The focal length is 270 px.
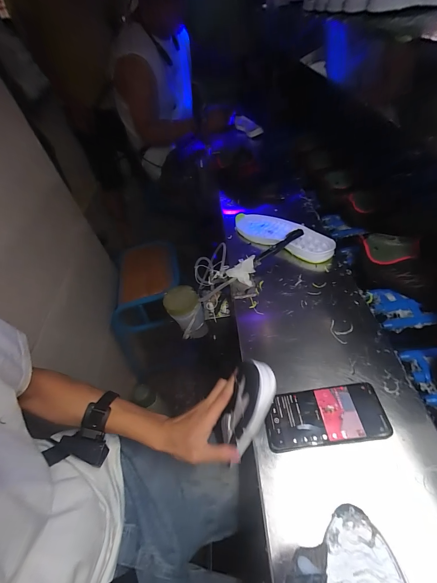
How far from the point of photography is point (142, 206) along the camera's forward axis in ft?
6.142

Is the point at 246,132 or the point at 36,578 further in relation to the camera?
the point at 246,132

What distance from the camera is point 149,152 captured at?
4.193ft

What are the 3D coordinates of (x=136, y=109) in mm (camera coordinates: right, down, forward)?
(-362, -801, 1196)

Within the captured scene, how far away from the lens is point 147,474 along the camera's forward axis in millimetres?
454

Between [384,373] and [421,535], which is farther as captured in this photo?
[384,373]

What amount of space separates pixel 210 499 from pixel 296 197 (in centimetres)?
73.6

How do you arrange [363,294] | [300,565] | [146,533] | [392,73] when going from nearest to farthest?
1. [300,565]
2. [146,533]
3. [363,294]
4. [392,73]

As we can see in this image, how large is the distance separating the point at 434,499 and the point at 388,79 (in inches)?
50.74

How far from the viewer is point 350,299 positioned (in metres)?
0.515

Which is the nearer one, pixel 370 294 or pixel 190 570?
pixel 190 570

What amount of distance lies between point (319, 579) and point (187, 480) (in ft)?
0.898

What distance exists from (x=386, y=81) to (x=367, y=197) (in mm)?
738

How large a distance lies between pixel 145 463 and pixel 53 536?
15.4 cm

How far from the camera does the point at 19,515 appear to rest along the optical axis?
27.2cm

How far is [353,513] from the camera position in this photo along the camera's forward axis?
0.307m

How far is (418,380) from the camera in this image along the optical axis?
1.432 ft

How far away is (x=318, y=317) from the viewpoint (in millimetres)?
495

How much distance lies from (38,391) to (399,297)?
662 mm

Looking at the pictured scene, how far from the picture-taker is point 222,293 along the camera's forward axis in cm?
62.1

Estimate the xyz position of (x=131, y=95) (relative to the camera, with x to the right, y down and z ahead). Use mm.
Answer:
(-372, -834, 1161)

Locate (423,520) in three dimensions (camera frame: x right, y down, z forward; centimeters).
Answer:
(22.7, 25.4, 30.2)

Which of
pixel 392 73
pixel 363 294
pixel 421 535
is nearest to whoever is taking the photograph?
pixel 421 535
